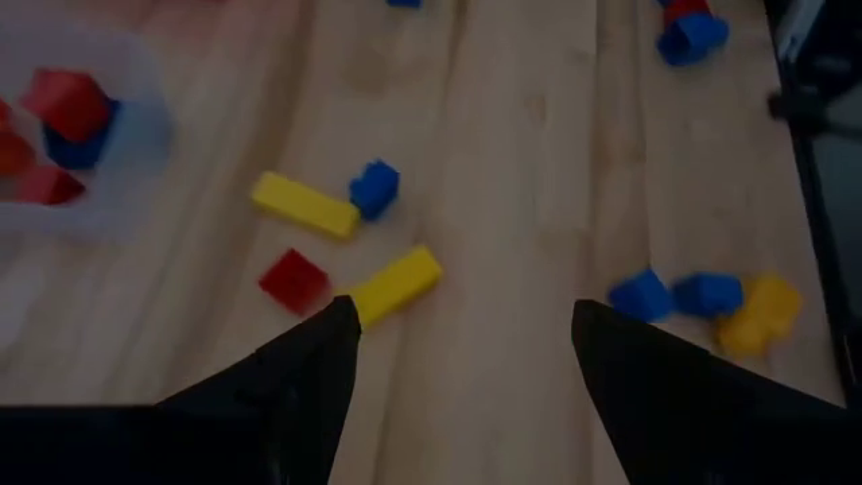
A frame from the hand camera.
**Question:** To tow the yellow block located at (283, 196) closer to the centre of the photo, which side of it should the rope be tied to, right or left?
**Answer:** Right

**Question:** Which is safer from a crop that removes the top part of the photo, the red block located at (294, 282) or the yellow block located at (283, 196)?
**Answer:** The red block

